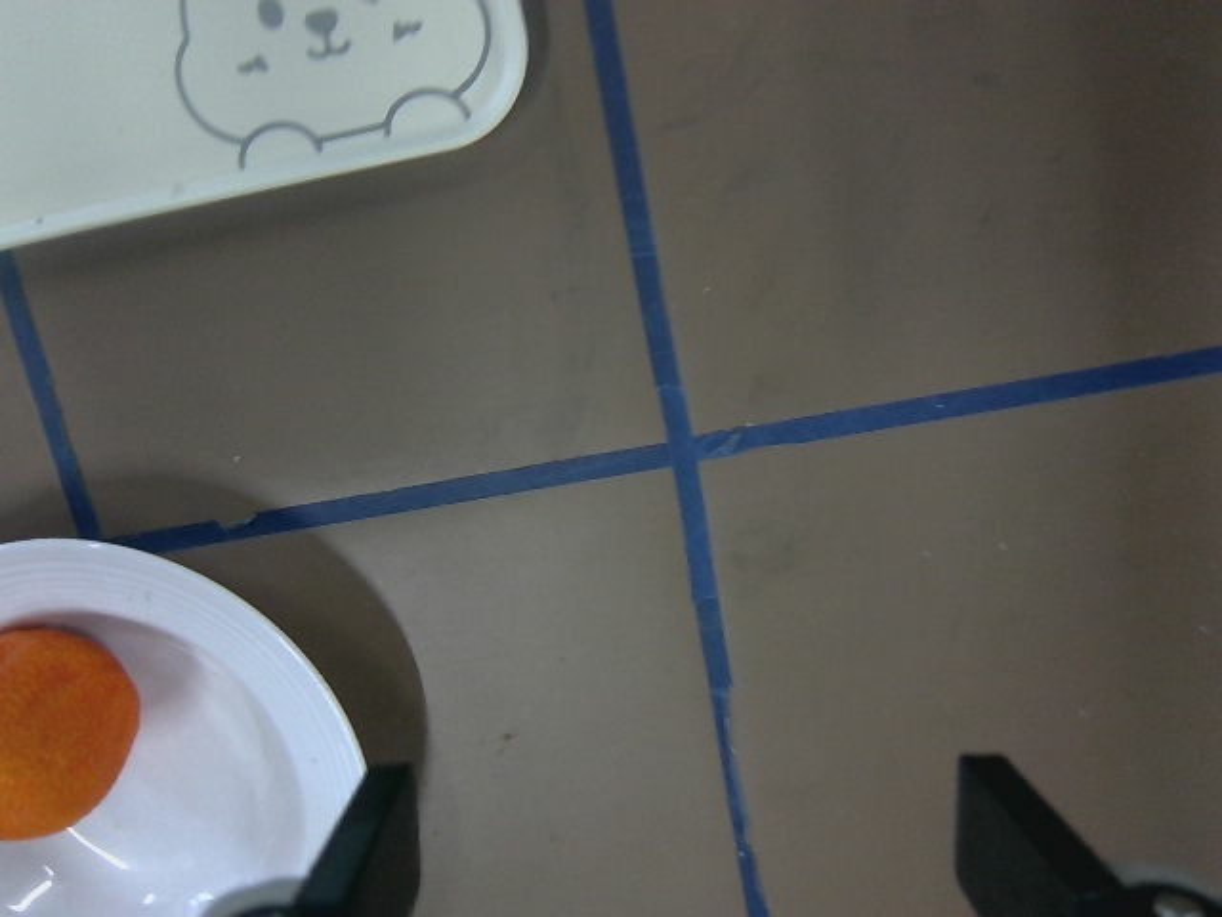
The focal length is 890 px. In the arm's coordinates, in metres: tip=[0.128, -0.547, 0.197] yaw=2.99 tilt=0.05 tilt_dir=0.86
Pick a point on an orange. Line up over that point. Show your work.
Orange: at (69, 702)
Spot straight below the gripper: (659, 526)
Error right in the image ≈ -0.221 m
Error up in the image ≈ -0.053 m
Image right, in the arm's axes = (cos(yaw), sin(yaw)) = (cos(2.99), sin(2.99)) = (-0.989, 0.151)
Image up, in the arm's axes = (-sin(yaw), cos(yaw)) = (-0.151, -0.989)
Move = error right * image right + error up * image up = -0.221 * (-0.989, 0.151) + (-0.053) * (-0.151, -0.989) = (0.227, 0.019) m
Target = tip + move = (0.128, -0.547) + (0.227, 0.019) = (0.355, -0.528) m
Length of the move = sqrt(0.227^2 + 0.019^2) = 0.228 m
Lined up before moving (within 0.02 m)? 0.228 >= 0.02, so no
